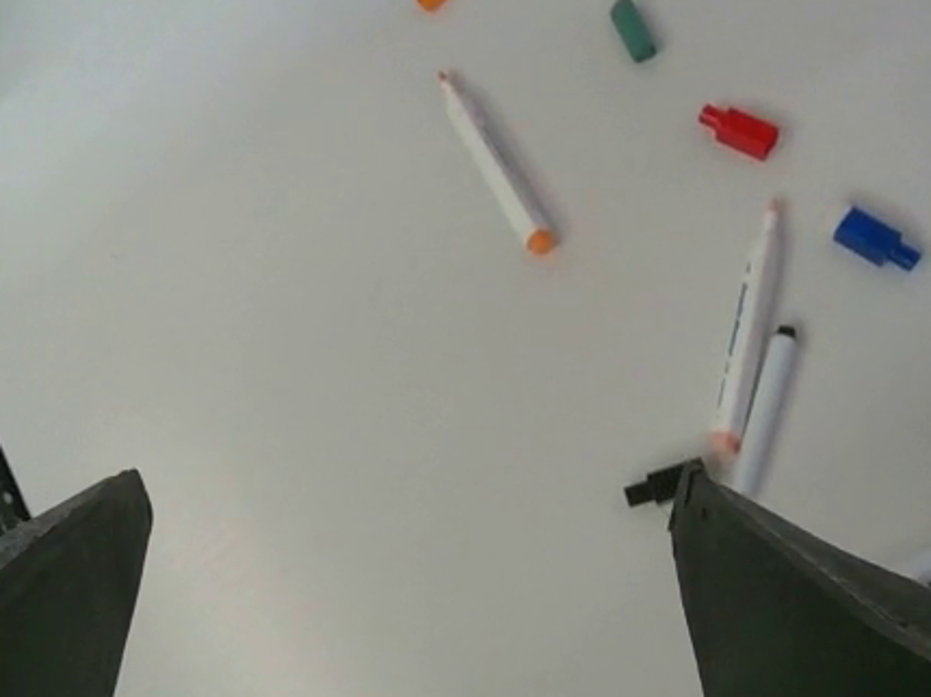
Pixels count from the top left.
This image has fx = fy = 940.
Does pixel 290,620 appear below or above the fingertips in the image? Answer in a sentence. Pixel 290,620 appears below the fingertips in the image.
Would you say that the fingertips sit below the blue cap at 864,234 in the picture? Yes.
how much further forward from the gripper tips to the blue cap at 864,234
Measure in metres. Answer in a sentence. The forward offset of the blue cap at 864,234 from the gripper's fingertips along the gripper's axis is 0.204 metres.
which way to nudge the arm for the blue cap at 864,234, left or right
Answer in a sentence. To bring the tool in line with the blue cap at 864,234, nudge it right.
